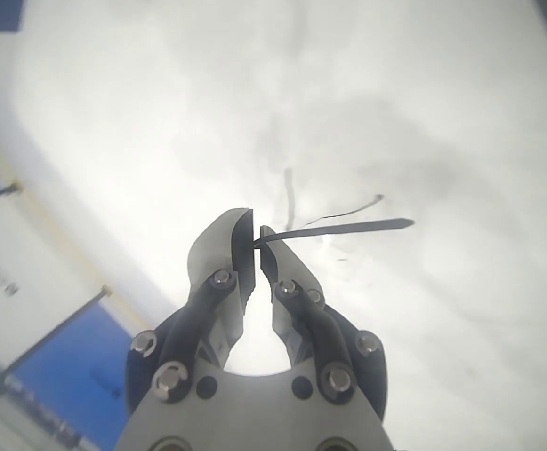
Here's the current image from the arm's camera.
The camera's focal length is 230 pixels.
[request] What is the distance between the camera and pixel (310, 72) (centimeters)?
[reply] 18.8 cm
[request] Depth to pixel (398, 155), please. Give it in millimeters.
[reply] 195 mm
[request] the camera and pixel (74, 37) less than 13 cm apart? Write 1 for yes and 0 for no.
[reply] 0
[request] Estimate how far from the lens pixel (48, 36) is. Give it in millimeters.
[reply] 255 mm
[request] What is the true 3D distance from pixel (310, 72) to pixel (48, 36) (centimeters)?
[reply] 36.2 cm
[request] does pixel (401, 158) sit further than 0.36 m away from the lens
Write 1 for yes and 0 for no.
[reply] 0
